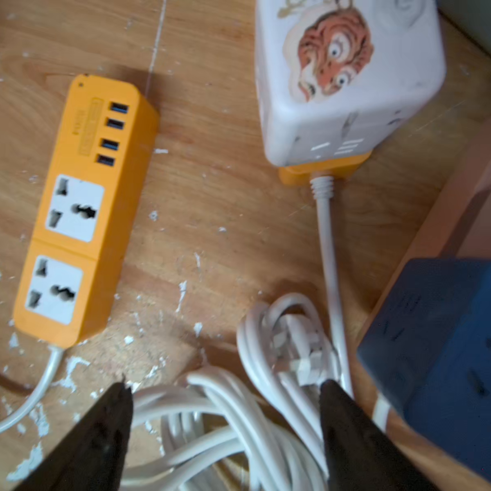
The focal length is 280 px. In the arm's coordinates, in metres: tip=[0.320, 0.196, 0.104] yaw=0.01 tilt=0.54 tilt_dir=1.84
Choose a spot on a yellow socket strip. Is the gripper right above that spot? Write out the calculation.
Yellow socket strip: at (110, 120)
Where the gripper would land: (241, 345)
Offset right in the picture ≈ -0.083 m
Offset up in the picture ≈ 0.125 m
Picture right, in the arm's axes = (cos(yaw), sin(yaw)) = (cos(0.01), sin(0.01)) = (1.000, 0.010)
Picture up, in the arm's axes = (-sin(yaw), cos(yaw)) = (-0.010, 1.000)
Move = offset right * picture right + offset up * picture up = -0.083 * (1.000, 0.010) + 0.125 * (-0.010, 1.000) = (-0.084, 0.124) m
New position = tip + move = (0.320, 0.196) + (-0.084, 0.124) = (0.236, 0.320) m
Distance to move = sqrt((-0.084)^2 + 0.124^2) = 0.150 m
Lined up (within 0.02 m)? 0.150 >= 0.02, so no
